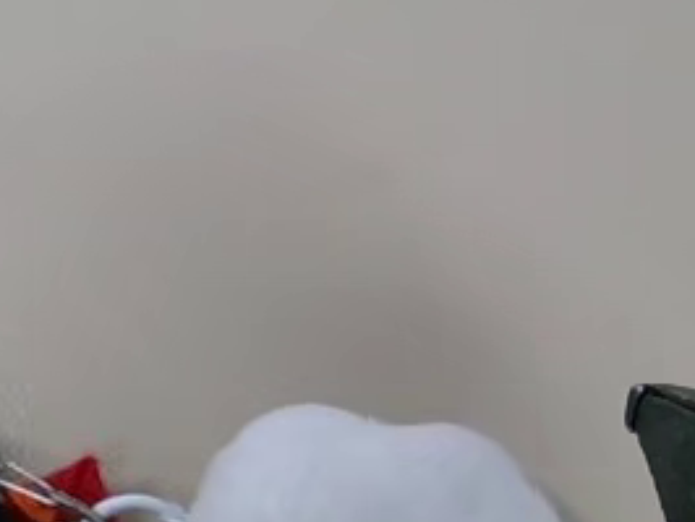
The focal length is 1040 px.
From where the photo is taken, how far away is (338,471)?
18.0cm

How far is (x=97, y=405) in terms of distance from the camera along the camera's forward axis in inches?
8.33

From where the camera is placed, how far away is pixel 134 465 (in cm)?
20.3

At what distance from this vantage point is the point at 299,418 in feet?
0.63

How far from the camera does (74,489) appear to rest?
19.8 centimetres

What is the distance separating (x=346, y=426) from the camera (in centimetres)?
18.9

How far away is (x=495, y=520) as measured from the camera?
17.7 centimetres
